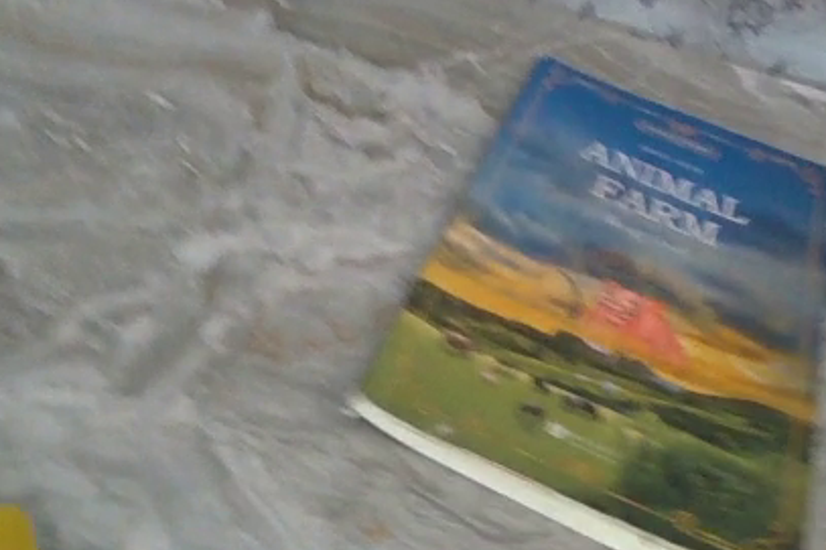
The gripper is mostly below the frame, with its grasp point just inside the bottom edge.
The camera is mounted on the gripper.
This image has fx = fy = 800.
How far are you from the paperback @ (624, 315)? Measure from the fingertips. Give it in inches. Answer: 8.6
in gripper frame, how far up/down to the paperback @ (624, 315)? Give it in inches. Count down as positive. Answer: 3.1
